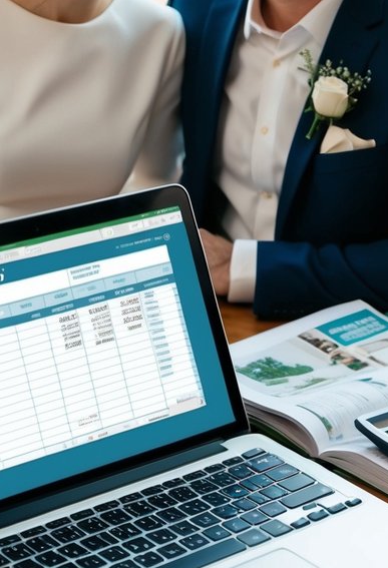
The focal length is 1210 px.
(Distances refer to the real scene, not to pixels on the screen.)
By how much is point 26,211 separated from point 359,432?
984 millimetres

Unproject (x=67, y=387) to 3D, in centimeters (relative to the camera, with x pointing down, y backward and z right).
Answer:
(11, -133, -14)

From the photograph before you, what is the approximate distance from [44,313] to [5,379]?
0.29 feet

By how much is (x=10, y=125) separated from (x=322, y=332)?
2.57 feet

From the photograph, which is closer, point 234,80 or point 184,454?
point 184,454

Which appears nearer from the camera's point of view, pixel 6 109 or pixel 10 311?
pixel 10 311

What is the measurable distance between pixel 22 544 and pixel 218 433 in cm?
30

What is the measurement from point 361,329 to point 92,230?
0.60 meters

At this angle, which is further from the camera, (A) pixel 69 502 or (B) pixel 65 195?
(B) pixel 65 195

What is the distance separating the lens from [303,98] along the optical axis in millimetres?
2289

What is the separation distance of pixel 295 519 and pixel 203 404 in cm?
19

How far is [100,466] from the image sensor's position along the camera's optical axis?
134 cm

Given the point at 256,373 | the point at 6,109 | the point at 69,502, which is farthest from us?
the point at 6,109

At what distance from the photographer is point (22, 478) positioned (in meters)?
1.29

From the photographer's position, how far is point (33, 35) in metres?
2.28

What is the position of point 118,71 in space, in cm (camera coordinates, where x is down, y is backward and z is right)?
(-41, -233, -15)

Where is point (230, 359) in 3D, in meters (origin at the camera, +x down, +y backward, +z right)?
(0.09, -1.45, 0.04)

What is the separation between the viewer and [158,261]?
143 centimetres

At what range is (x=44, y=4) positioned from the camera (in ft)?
7.59

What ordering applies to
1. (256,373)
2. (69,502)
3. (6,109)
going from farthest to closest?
(6,109) > (256,373) > (69,502)

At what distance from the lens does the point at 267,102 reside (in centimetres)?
230

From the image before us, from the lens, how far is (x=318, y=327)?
1830 mm

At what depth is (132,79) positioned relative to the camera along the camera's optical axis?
2350 millimetres
